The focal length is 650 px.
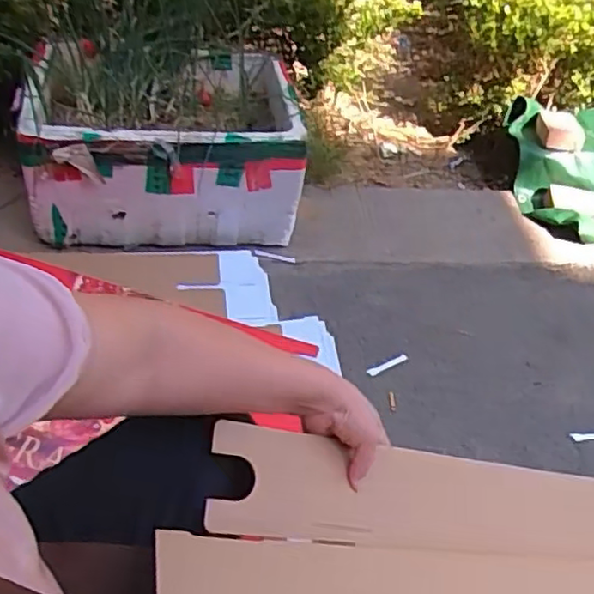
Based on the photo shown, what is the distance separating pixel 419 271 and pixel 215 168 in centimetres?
55.5

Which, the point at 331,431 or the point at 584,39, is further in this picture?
the point at 584,39

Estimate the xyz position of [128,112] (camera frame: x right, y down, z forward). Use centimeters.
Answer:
(-40.3, -44.2, 156.8)

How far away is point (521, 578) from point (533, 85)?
1584 mm

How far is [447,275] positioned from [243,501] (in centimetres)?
109.7

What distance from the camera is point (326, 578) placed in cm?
61.9

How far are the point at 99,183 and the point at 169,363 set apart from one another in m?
0.948

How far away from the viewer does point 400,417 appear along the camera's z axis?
4.175 feet

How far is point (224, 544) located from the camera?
57.8 cm

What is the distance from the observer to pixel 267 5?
165.2cm

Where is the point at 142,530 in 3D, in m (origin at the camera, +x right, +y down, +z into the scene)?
(-0.138, 0.209, 0.582)

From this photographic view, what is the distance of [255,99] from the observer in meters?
1.613

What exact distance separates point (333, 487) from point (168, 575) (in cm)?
18.5

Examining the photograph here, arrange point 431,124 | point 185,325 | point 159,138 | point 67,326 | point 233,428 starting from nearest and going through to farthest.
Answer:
point 67,326
point 185,325
point 233,428
point 159,138
point 431,124

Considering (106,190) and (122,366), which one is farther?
(106,190)

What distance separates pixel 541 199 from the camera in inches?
71.27

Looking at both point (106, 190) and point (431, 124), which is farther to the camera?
point (431, 124)

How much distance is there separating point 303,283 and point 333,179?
369 mm

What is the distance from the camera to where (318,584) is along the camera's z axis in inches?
24.08

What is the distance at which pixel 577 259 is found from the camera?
1689 millimetres

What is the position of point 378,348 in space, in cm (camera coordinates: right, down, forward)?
(17.2, 10.7, 137.1)

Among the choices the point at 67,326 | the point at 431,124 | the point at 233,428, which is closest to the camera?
the point at 67,326

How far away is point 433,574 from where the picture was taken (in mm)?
697
